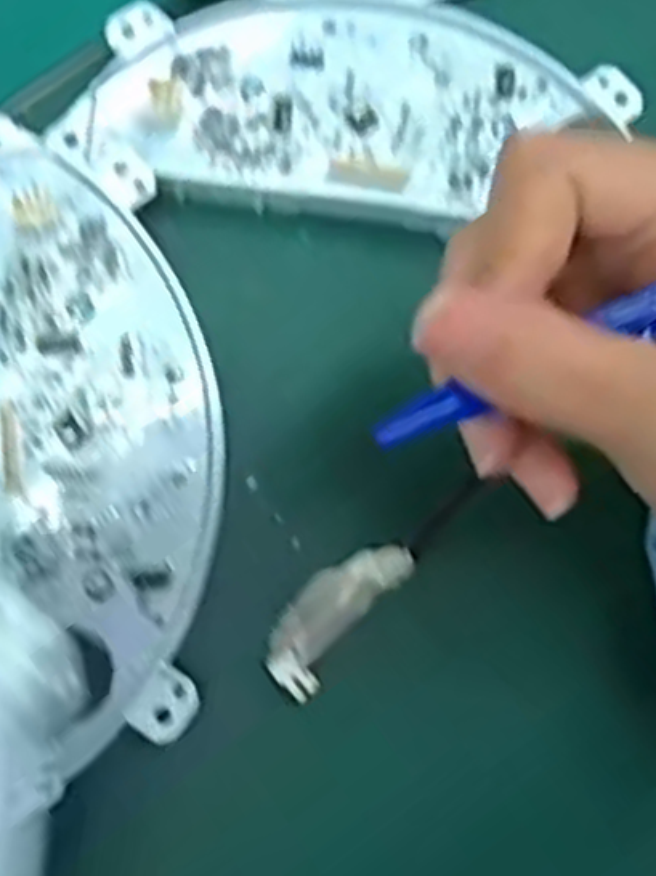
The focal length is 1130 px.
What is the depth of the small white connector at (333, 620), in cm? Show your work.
Endpoints: (399, 545), (280, 690)
Physical span ≈ 4.9 cm
Span in pixels = √((399 - 280)² + (690 - 545)²) = 188 px
Depth = focal length · physical span / span in pixels = 1130 · 4.9 / 188 = 29.5 cm
